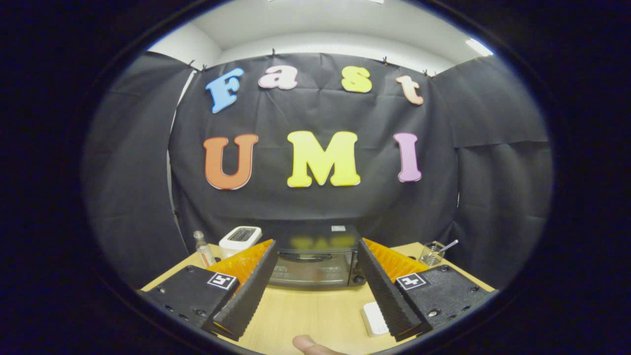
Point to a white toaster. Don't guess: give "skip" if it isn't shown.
x=240, y=239
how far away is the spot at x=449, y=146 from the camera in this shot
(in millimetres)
The depth is 762 millimetres.
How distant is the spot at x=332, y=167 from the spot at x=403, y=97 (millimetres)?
~727 millimetres
